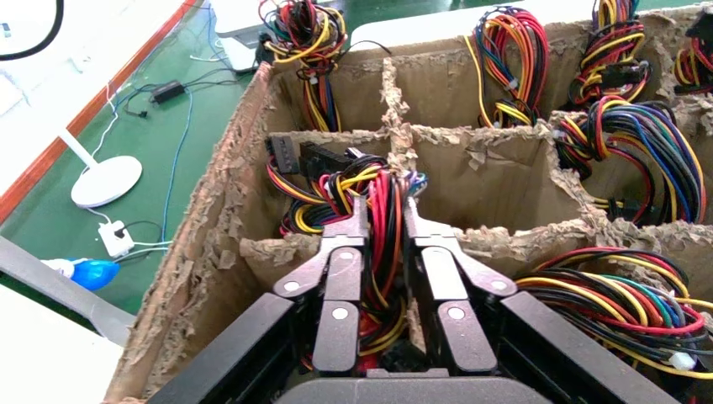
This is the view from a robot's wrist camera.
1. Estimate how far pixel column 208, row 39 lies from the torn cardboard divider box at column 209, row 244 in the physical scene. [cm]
368.2 cm
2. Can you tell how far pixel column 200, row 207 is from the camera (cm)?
19.5 cm
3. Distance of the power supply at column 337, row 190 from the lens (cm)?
17.7 cm
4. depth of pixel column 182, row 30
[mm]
3544 mm
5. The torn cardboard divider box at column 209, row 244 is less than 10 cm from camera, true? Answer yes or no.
No
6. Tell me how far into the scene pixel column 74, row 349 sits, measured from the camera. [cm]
52.3 cm
